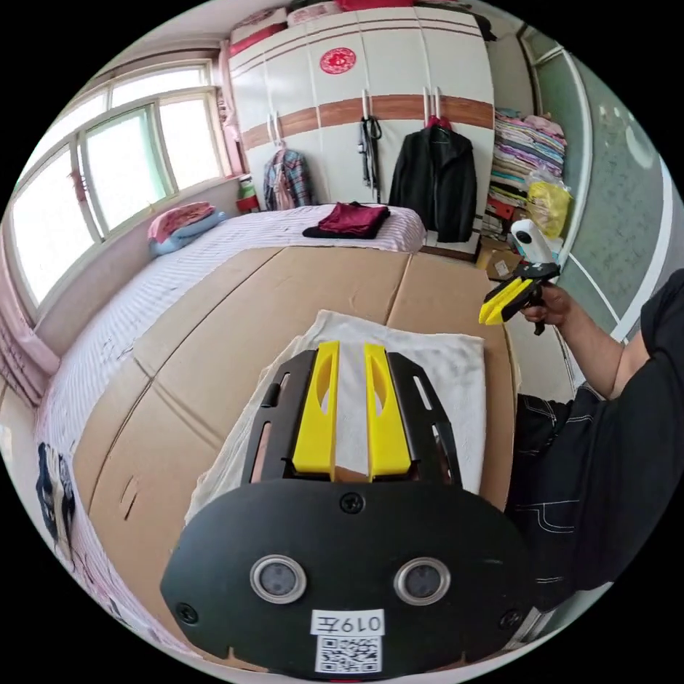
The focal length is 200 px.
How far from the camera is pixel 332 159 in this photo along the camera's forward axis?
76.43 inches

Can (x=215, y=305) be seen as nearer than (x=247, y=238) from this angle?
Yes

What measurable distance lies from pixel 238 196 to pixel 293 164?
53.38 inches

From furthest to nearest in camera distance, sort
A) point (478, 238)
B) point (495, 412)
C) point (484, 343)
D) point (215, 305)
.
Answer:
point (478, 238) > point (215, 305) > point (484, 343) > point (495, 412)

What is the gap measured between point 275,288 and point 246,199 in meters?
3.136

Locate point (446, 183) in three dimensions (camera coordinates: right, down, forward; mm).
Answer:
(1010, -1558, 1485)

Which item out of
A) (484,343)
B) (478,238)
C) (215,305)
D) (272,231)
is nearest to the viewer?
(484,343)

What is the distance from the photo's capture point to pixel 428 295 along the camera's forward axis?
0.592m

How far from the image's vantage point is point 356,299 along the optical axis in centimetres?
61.4

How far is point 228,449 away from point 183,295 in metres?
0.886

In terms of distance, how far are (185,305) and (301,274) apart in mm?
567

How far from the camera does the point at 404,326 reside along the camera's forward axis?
0.516 meters

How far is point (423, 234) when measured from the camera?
50.69 inches

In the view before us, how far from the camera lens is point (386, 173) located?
6.055 feet

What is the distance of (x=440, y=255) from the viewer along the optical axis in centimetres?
231.6

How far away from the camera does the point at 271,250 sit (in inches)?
39.66

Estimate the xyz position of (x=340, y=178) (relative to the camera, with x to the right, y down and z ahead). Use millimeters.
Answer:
(-34, -2057, 2107)

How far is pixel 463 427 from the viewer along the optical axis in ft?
1.028

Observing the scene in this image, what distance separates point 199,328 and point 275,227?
111.5 cm

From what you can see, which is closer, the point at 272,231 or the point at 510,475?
the point at 510,475

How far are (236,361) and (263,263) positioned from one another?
1.976ft

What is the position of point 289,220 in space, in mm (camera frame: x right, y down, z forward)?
(-415, -957, 1433)
